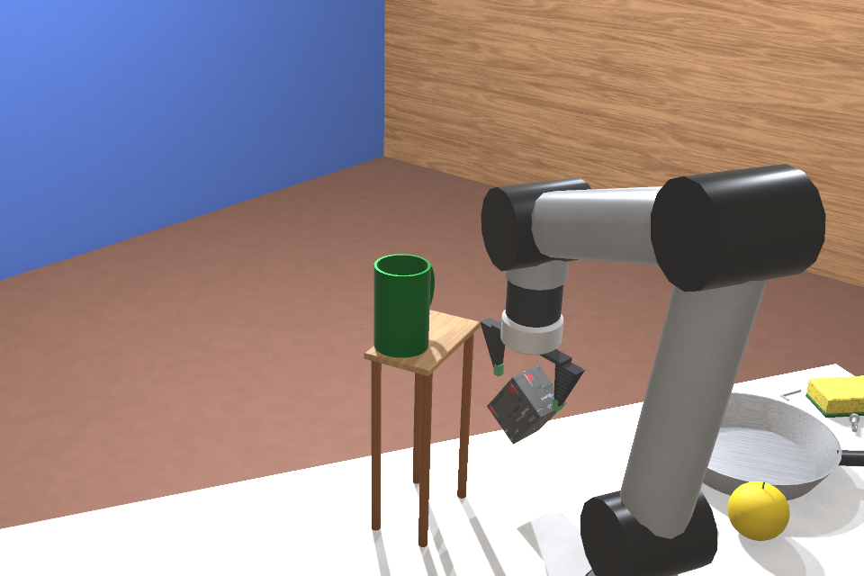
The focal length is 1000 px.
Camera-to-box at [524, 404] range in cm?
129 cm.
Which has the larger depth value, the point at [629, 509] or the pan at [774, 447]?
I think the pan at [774, 447].
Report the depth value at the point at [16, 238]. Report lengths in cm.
About 391 cm from the camera.
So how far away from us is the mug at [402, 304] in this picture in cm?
It's about 113 cm away.
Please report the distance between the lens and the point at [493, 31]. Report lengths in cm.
It's roughly 482 cm from the lens.
